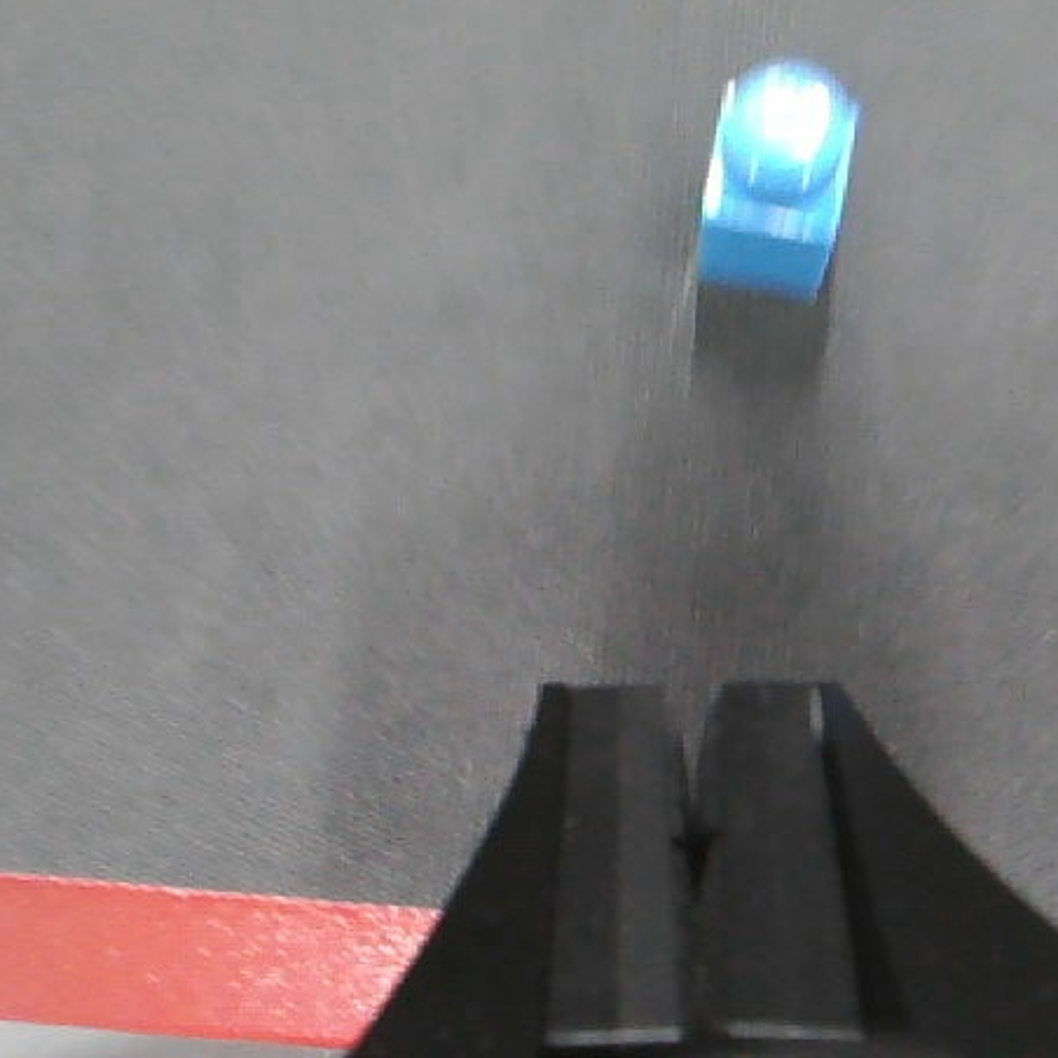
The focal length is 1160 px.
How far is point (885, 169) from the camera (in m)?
0.307
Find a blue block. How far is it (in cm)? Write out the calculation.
Pixel: (787, 122)
Edges: (709, 163), (845, 189)
Span in the image = sqrt((845 - 709)^2 + (189 - 163)^2) = 138 px
Real span: about 3.1 cm
Distance = focal length * real span / span in the image = 1160 * 3.1 / 138 = 26.1 cm
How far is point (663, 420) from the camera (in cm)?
29.2
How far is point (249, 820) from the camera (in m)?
0.262
